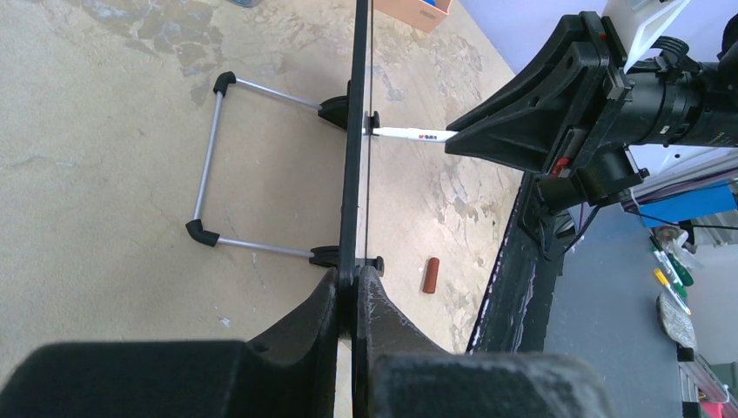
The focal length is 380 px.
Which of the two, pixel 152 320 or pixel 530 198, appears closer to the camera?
pixel 152 320

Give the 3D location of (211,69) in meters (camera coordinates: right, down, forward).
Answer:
(-0.147, -0.129, 0.335)

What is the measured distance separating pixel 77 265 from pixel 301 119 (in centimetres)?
22.2

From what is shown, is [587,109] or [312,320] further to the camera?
[587,109]

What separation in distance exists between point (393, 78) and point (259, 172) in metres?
0.25

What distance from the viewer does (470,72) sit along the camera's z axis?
63.0 centimetres

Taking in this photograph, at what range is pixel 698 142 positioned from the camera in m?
0.25

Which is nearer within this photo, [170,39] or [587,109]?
[587,109]

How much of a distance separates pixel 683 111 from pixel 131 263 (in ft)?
1.23

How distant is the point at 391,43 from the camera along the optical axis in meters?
0.52

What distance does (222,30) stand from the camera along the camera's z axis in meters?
0.36

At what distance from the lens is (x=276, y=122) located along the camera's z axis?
358 mm

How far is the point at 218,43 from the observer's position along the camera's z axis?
347 millimetres

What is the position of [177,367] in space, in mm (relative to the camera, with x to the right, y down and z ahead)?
(-17, 14, 33)

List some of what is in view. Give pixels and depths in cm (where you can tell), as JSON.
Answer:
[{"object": "marker", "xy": [408, 134]}, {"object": "board", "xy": [355, 131], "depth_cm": 14.3}]

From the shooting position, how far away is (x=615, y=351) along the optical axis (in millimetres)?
607

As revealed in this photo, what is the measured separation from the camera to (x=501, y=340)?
1.453 ft

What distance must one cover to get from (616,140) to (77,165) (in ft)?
1.22
